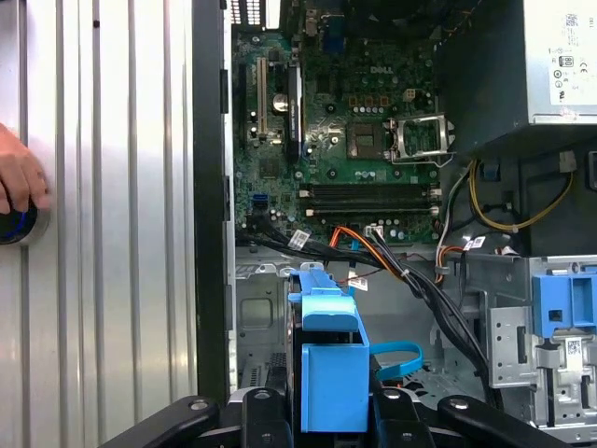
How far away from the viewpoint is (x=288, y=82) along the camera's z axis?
0.35 meters

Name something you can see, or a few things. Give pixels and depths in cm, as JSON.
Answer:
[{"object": "blue bracket", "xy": [332, 358], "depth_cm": 10.7}]

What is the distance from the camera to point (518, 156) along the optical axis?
411 millimetres

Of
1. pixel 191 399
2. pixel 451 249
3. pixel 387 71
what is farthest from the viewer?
pixel 387 71

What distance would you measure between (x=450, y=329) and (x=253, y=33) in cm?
37.1

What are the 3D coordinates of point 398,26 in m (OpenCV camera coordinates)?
(0.102, -0.200, 0.365)

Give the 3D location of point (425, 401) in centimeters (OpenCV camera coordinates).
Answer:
(12.3, 16.5, 35.0)

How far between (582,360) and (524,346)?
48mm

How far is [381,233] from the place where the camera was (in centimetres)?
39.7

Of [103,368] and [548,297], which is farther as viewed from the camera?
[103,368]

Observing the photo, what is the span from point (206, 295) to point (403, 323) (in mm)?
274

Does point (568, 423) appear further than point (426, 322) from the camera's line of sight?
No

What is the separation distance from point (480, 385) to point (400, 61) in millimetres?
361

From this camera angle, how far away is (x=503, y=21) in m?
0.32

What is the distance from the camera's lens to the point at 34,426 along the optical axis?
40.2 centimetres

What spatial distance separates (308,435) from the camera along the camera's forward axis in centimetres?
10.8

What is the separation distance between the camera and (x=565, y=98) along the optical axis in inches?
11.53

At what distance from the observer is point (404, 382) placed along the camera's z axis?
0.40 m
